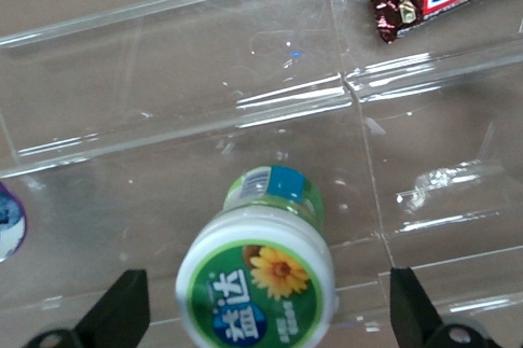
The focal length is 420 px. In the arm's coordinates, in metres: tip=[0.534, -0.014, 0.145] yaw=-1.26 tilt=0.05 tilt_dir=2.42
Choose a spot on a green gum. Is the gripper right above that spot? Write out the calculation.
Green gum: pixel (258, 267)
Where the gripper would land: (273, 272)
Offset right in the image ≈ -0.002 m
Offset up in the image ≈ 0.011 m
Image right, in the arm's axes = (cos(yaw), sin(yaw)) = (cos(-1.26), sin(-1.26)) = (0.306, -0.952)
Image up, in the arm's axes = (-sin(yaw), cos(yaw)) = (0.952, 0.306)
Move = offset right × image right + offset up × image up = -0.002 × (0.306, -0.952) + 0.011 × (0.952, 0.306) = (0.010, 0.005) m
Goal = tip + move = (0.534, -0.014) + (0.010, 0.005) = (0.544, -0.009) m
Length of the move = √(0.010² + 0.005²) = 0.011 m
Lined up (within 0.02 m)? 0.011 < 0.02, so yes
